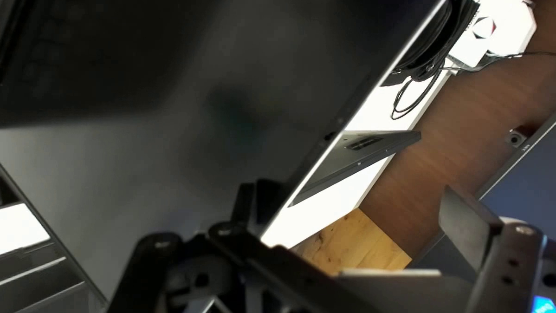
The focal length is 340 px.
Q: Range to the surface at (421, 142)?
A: 113.1 centimeters
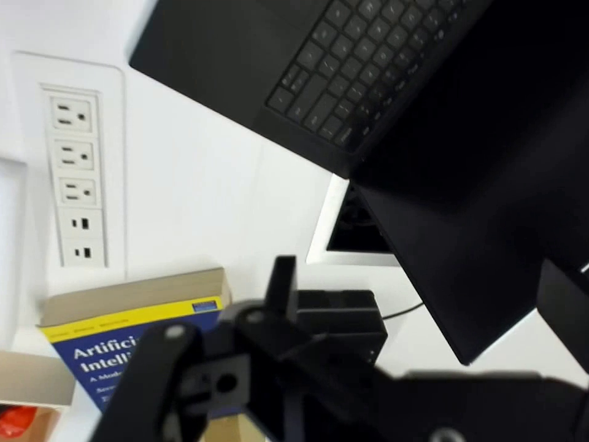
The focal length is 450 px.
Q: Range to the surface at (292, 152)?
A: 45.1 centimeters
